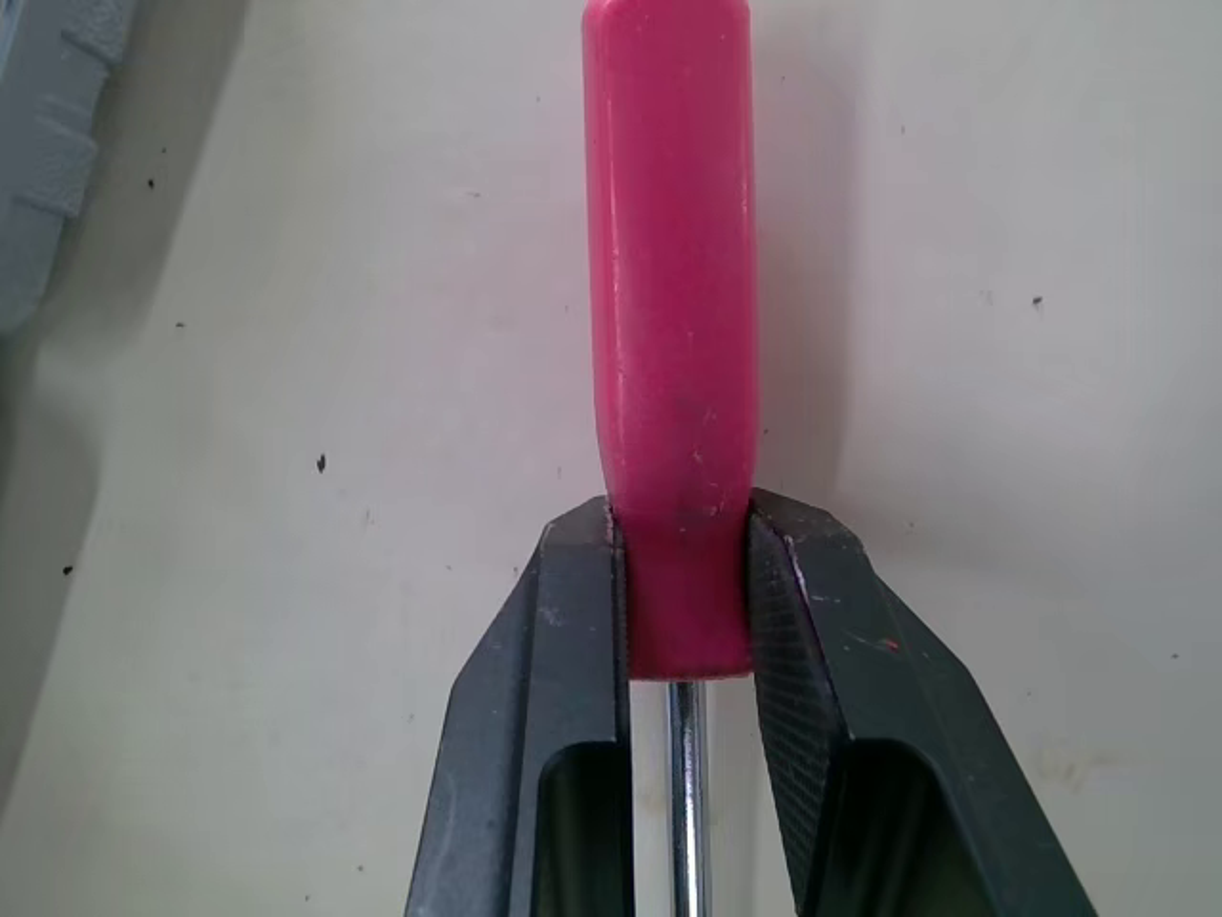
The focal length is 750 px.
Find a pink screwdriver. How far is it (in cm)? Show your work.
Location: (661, 287)
Edges: (603, 459), (754, 455)
Span in the image = sqrt((754 - 603)^2 + (459 - 455)^2) = 151 px
Actual span ≈ 1.8 cm
Distance from the camera = focal length * actual span / span in the image = 750 * 1.8 / 151 = 8.9 cm
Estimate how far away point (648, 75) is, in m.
0.084
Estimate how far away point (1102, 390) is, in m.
0.098
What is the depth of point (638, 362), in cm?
8.7
